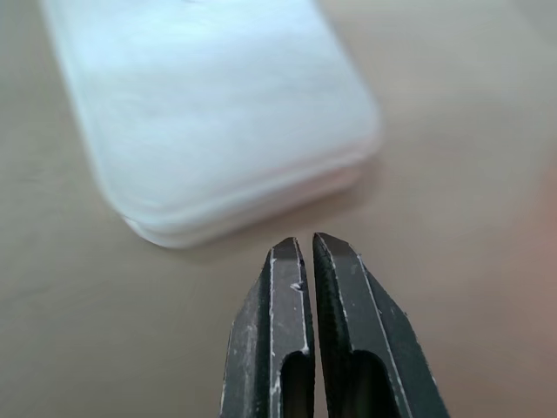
**Question:** Between the spot at (303, 306) and the spot at (133, 95), how much farther out is the latter in cm? No need to be exact.
**Answer:** That's about 5 centimeters.

**Question:** In this image, which is closer: the spot at (354, 269) or the spot at (275, 191)?
**Answer:** the spot at (354, 269)

**Question:** Has the spot at (294, 290) got more than 10 centimeters of space between it and the camera? Answer yes or no.
**Answer:** No.

